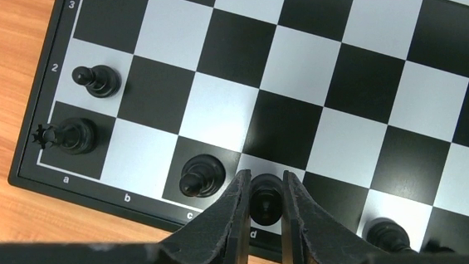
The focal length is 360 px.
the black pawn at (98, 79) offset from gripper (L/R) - Left by 8 cm.
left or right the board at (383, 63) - Right.
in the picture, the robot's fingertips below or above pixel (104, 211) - Above.
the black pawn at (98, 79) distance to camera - 16 cm.
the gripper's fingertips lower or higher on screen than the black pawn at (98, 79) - Lower.
